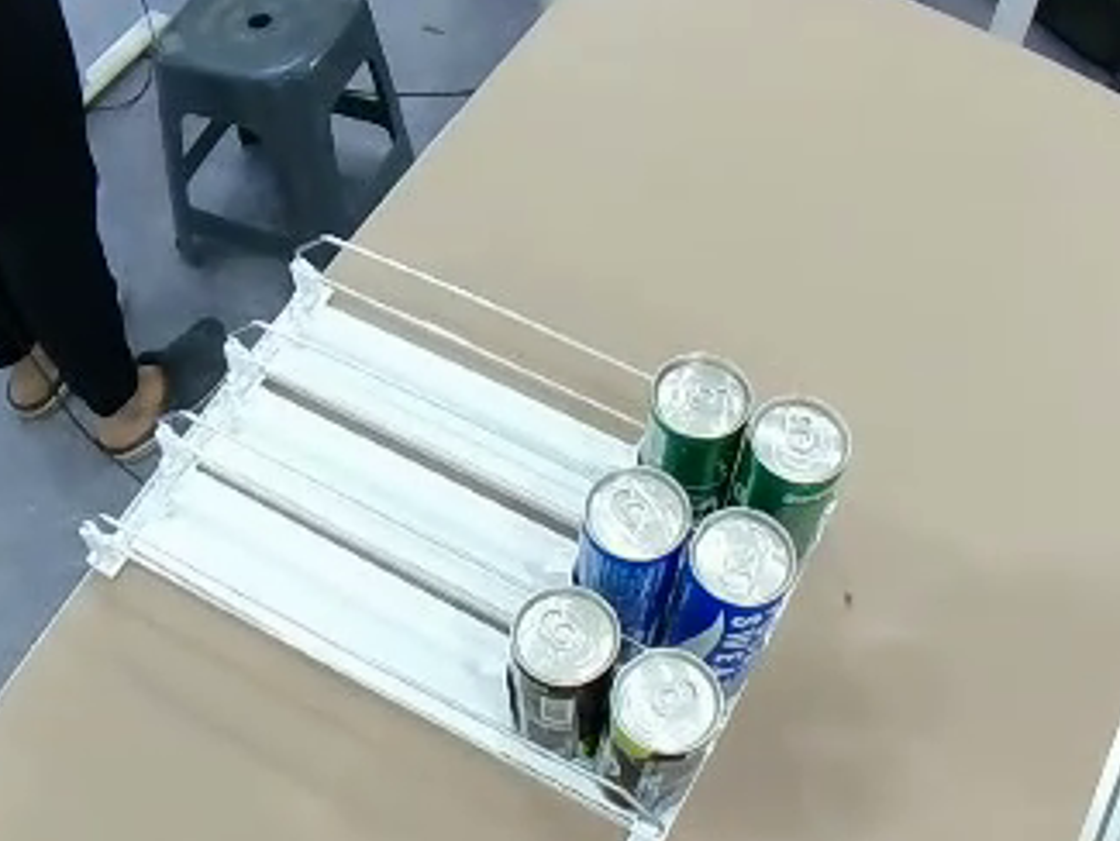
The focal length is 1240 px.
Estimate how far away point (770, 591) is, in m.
0.569
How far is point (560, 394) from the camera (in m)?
0.781
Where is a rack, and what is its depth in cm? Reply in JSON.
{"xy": [377, 487], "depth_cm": 74.9}
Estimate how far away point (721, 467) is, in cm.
63.0
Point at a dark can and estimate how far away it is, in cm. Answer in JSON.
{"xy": [566, 625], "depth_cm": 58.3}
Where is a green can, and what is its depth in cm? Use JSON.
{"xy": [797, 453], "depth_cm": 59.6}
